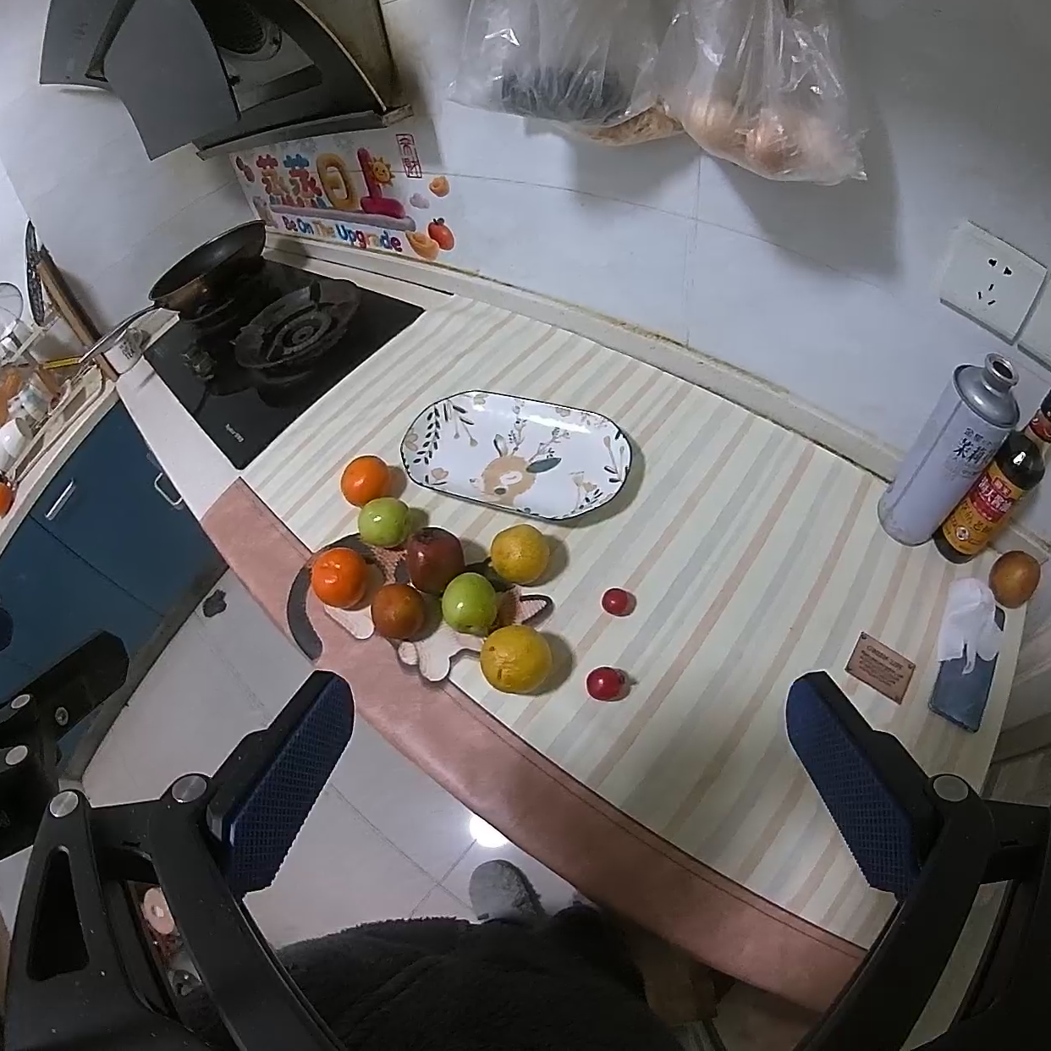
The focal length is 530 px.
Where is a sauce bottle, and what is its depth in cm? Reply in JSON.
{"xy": [1017, 468], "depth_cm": 36.9}
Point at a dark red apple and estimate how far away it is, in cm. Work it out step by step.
Location: (434, 556)
Endpoints: (411, 582), (454, 535)
Span in pixels = √((454 - 411)² + (582 - 535)²) = 64 px
Physical span ≈ 6.4 cm
Distance = focal length · physical span / span in pixels = 530 · 6.4 / 64 = 53.0 cm
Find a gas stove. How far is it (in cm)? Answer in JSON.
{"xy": [265, 349], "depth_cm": 78.3}
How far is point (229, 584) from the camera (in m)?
1.483
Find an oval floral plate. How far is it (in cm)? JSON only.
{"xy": [528, 457], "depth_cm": 61.9}
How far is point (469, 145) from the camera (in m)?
0.566
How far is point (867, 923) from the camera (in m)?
0.319
